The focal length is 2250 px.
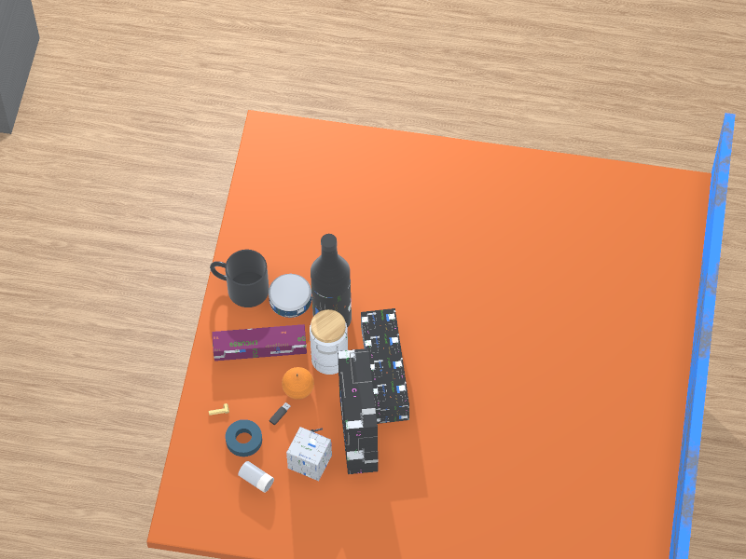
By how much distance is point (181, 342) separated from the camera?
5.483m

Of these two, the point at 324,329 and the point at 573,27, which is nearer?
the point at 324,329

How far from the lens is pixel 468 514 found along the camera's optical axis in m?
4.240

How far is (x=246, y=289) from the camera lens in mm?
4399

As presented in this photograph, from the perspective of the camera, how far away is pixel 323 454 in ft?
13.863

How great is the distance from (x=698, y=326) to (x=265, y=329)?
83.9 centimetres

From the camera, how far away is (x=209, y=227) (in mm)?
5643

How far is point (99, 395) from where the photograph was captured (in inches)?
213.09

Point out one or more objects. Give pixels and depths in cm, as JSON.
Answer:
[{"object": "jar", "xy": [327, 340], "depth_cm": 426.5}, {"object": "mug", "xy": [244, 278], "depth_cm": 449.3}]

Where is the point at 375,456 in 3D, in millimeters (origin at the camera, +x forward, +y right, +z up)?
(4226, 4, -334)

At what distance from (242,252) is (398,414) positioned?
1.487 feet

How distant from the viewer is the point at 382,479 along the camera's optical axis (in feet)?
14.034

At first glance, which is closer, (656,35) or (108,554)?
(108,554)

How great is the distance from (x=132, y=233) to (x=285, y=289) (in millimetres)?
1275

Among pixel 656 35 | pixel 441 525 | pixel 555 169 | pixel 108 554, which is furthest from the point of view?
pixel 656 35

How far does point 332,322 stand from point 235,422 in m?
0.271

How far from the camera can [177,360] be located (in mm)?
5459

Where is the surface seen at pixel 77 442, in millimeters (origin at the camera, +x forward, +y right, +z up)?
(5352, -703, -388)
